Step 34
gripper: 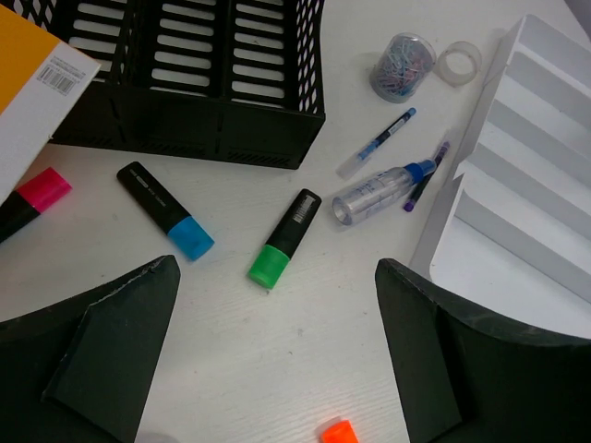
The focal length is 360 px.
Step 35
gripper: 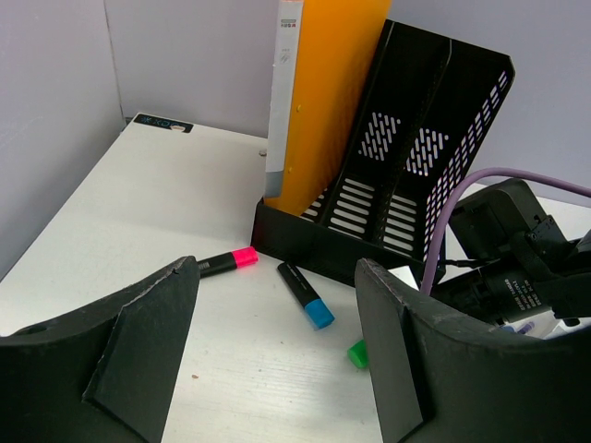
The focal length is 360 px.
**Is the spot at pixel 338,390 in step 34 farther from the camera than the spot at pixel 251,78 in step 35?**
no

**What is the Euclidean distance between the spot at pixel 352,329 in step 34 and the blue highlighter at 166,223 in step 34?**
approximately 19.1 centimetres

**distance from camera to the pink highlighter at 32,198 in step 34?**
approximately 29.0 centimetres

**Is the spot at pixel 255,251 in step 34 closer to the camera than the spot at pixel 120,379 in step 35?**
no

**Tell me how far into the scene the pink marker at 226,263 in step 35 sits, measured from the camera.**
approximately 48.3 centimetres

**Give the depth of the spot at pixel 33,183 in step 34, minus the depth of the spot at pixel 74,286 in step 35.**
-14.2 centimetres

